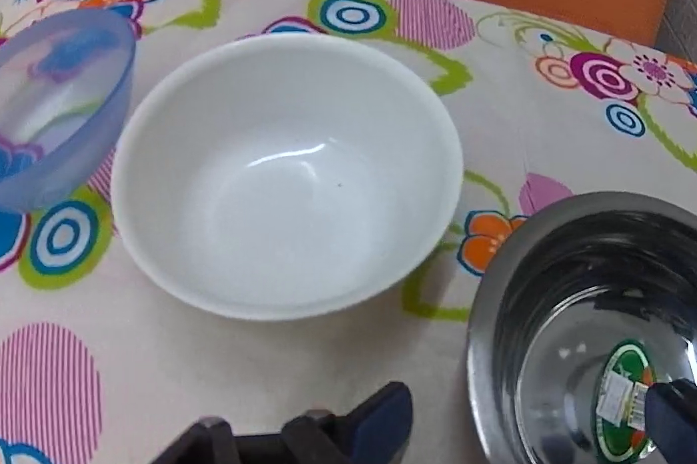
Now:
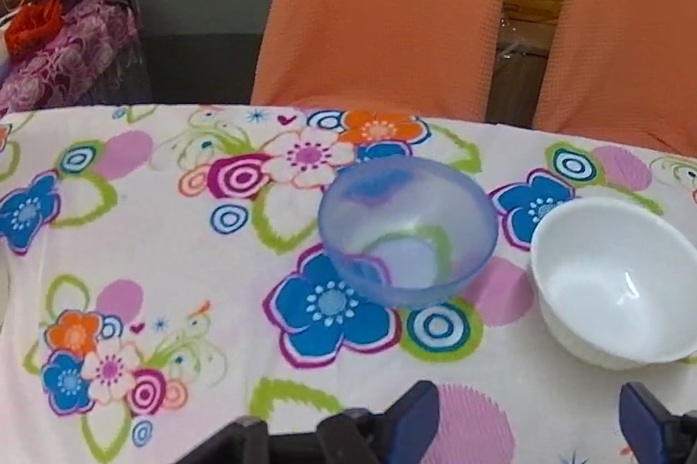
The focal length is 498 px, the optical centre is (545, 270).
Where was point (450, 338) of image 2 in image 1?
[70, 253]
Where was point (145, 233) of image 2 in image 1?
out of view
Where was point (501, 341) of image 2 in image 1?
[127, 260]
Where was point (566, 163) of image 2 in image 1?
[343, 12]
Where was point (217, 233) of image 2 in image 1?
out of view
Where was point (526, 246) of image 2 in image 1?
hidden
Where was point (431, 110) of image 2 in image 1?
out of view
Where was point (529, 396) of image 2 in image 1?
[137, 351]
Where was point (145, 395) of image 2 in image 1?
out of view
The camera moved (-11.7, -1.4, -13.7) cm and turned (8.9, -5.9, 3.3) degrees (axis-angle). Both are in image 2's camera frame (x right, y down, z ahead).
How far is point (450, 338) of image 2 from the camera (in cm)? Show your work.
Same point in image 1: (70, 253)
Lens distortion: too large to triangulate
Depth ≈ 28.0 cm
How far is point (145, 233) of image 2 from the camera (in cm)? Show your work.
Same point in image 1: out of view, so can't triangulate
Depth ≈ 24.9 cm
